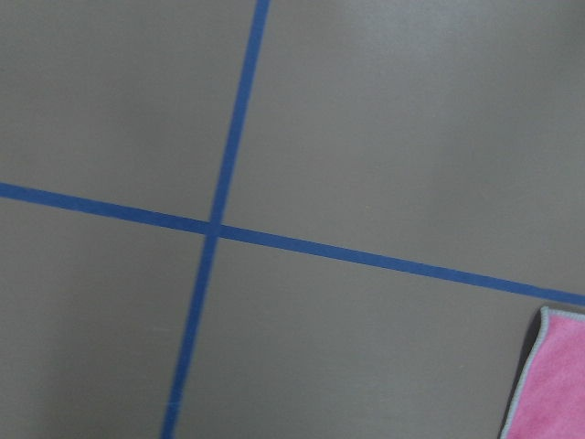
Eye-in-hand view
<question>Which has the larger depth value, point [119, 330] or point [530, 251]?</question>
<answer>point [530, 251]</answer>
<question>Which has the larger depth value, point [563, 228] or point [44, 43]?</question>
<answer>point [563, 228]</answer>
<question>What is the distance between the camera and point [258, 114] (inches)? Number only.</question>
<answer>13.0</answer>
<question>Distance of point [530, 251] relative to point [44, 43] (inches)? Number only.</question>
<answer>17.0</answer>
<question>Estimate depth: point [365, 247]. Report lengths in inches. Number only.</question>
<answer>14.0</answer>
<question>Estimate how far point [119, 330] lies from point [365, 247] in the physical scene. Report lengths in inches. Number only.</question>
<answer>8.0</answer>
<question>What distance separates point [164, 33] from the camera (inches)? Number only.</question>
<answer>12.3</answer>
